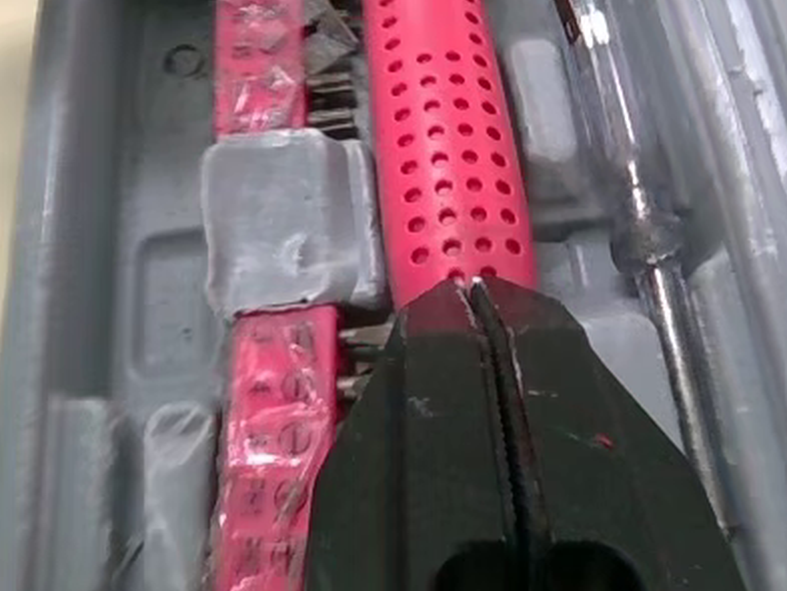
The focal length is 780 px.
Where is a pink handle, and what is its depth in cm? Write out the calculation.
Pixel: (431, 99)
Edges: (369, 84), (498, 66)
Apparent size = sqrt((498 - 369)^2 + (84 - 66)^2) = 130 px
Actual size ≈ 2.2 cm
Depth = focal length * actual size / apparent size = 780 * 2.2 / 130 = 13.2 cm
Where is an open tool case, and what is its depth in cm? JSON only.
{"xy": [33, 261], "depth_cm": 12.9}
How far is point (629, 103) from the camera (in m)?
0.128
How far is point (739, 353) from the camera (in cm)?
10.5
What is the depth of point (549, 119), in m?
0.133
